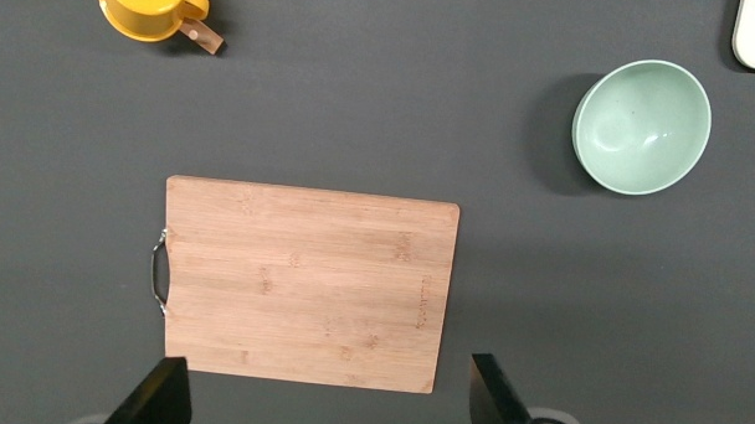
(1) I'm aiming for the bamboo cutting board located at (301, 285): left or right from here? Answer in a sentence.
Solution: Relative to my fingers, the bamboo cutting board located at (301, 285) is on my left.
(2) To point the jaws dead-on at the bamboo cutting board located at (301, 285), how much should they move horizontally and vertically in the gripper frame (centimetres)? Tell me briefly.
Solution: You'd move 6.1 cm to the left and 6.7 cm down.
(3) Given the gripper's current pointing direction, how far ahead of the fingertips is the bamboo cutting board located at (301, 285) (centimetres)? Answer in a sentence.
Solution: Depth-wise, along the approach, the bamboo cutting board located at (301, 285) lies in front of the fingers by 39.2 cm.
